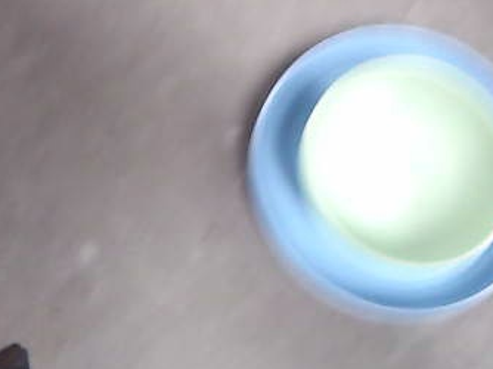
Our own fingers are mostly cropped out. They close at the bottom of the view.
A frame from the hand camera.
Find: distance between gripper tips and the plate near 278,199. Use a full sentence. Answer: The plate near 278,199 sits 32.6 cm from the gripper's fingertips.
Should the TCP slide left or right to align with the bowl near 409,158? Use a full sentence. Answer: Compared with the jaws, the bowl near 409,158 is off to the right.
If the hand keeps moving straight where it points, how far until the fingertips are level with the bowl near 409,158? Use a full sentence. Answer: Along the gripper's pointing direction, the bowl near 409,158 lies ahead of the fingertips by 34.4 cm.
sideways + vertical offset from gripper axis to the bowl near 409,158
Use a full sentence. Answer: The alignment correction needed for the bowl near 409,158 in the end effector's frame is 9.0 cm right and 6.7 cm down.
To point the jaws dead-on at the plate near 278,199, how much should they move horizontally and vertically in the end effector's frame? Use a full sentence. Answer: The in-plane displacement from the gripper axis to the plate near 278,199 amounts to 0.2 cm left and 8.7 cm down.
